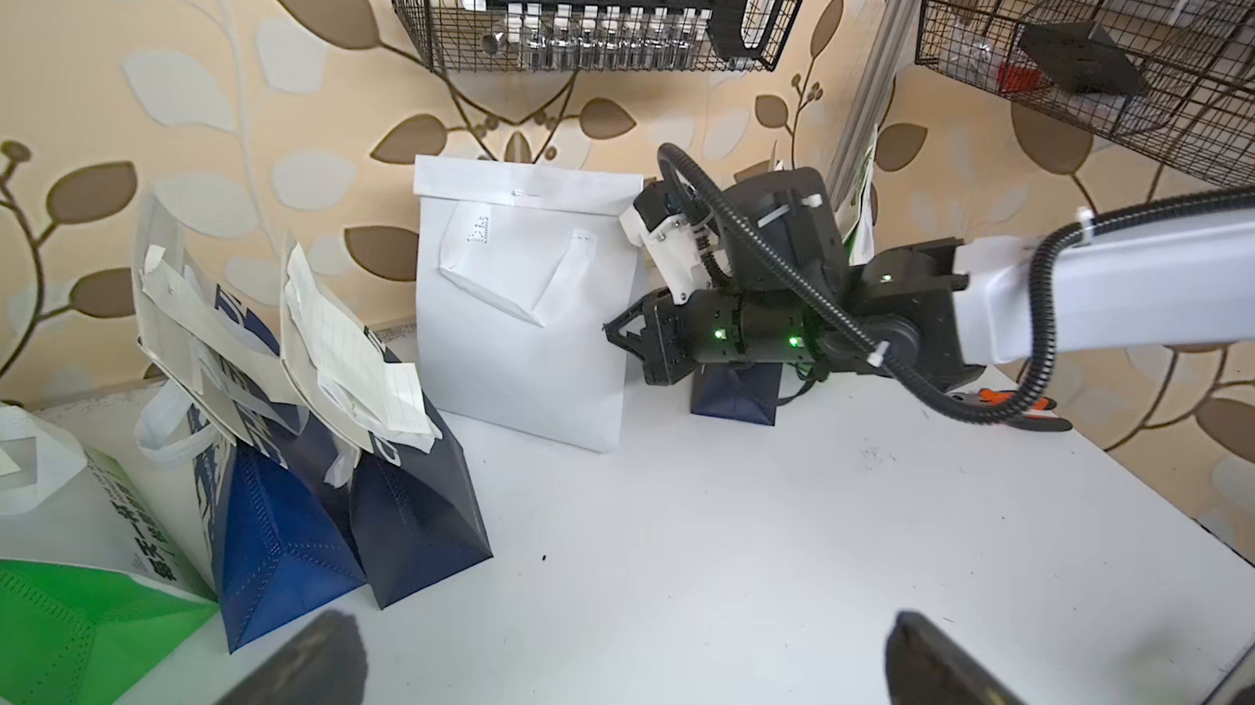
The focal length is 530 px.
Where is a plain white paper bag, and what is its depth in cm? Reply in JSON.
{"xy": [523, 359], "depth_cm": 56.8}
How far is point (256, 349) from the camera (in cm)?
43.4
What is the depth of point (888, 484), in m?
0.579
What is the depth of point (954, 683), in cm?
7.6
